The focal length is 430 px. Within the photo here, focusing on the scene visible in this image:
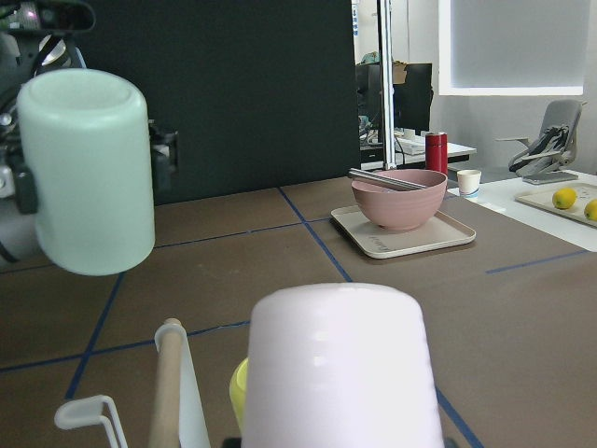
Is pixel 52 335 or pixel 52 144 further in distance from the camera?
pixel 52 335

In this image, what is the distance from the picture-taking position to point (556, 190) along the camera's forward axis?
134.5cm

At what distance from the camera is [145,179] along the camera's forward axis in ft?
1.087

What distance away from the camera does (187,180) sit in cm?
134.0

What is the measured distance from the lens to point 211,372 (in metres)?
0.519

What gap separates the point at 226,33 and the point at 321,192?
538mm

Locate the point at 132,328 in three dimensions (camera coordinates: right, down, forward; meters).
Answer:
(-0.248, 0.157, 0.640)

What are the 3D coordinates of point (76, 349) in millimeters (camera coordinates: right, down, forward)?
(-310, 177, 600)

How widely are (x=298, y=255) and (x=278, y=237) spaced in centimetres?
12.3

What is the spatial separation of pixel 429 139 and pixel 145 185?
1.092 m

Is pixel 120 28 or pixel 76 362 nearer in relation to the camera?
pixel 76 362

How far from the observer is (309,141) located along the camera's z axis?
1.392 meters

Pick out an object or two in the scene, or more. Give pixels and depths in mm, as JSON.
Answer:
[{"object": "bench", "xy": [260, 270], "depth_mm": 791}, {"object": "tray", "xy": [409, 241], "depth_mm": 837}]

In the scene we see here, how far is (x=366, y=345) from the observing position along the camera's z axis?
0.369ft

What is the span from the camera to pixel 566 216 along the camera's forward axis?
1.145 meters

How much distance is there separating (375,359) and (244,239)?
86.0cm

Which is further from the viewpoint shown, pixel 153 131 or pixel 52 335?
pixel 52 335

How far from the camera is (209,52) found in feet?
4.113
